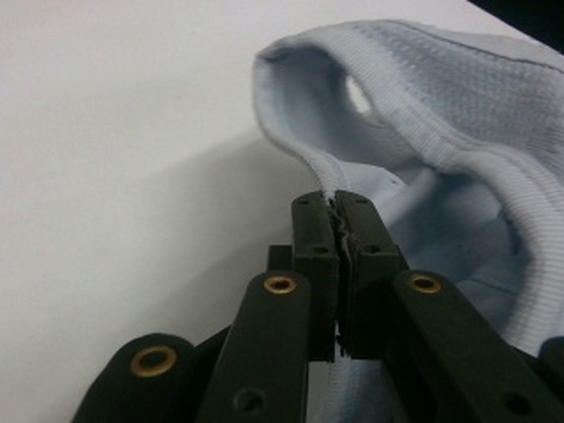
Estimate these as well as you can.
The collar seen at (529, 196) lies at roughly 10 centimetres from the camera.
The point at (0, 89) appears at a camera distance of 21 centimetres.
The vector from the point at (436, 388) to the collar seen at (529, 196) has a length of 7 centimetres.
